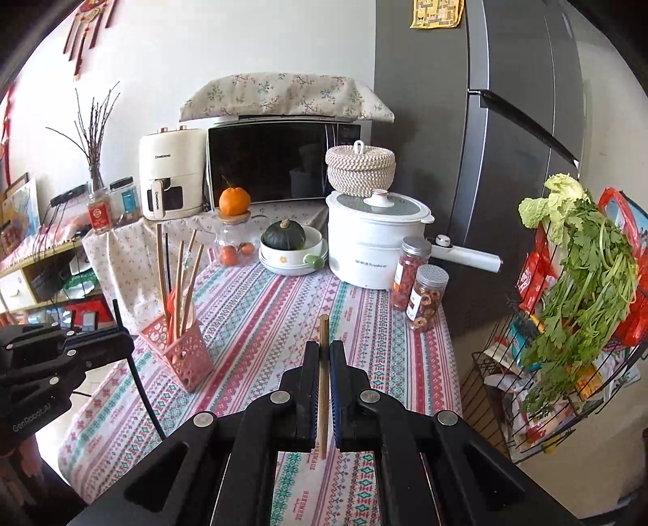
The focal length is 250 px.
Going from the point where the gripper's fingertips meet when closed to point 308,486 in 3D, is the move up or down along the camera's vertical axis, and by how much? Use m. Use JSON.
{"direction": "down", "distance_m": 0.201}

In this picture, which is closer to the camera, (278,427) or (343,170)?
(278,427)

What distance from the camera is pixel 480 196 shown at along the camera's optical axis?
514 millimetres

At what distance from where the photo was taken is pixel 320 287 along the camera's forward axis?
1.844ft

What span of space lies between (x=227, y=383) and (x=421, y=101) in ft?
2.91

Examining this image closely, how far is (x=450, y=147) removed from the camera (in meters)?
0.54

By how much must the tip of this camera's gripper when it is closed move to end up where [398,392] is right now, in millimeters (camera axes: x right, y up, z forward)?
(108, -126, 212)

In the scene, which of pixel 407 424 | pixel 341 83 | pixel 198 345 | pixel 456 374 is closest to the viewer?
pixel 407 424

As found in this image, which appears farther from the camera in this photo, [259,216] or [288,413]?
[259,216]

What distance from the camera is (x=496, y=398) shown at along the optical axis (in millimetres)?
410

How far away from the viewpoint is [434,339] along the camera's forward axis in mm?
437

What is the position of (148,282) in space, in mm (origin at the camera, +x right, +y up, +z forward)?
(-622, 9, 715)

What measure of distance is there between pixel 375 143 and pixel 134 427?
1148 millimetres

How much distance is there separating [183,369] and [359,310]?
0.34 meters

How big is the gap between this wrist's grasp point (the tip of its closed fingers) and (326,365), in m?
0.009

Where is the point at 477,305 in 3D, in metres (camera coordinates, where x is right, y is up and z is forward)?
(0.549, -0.074, 0.785)

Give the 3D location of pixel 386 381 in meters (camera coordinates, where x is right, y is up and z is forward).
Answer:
(0.096, -0.151, 0.362)

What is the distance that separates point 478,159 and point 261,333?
0.63 metres

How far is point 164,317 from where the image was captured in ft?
1.06

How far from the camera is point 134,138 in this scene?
0.64m

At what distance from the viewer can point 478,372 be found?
48.6 centimetres

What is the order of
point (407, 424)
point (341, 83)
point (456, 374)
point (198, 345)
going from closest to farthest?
point (407, 424) → point (198, 345) → point (456, 374) → point (341, 83)

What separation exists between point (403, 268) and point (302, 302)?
21.5 centimetres

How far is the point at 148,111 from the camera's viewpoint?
1.993 ft

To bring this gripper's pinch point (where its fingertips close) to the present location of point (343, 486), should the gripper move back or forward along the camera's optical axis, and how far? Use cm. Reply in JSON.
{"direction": "forward", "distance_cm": 9.4}

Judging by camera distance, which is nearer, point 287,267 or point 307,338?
point 307,338

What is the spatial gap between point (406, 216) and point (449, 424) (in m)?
0.45
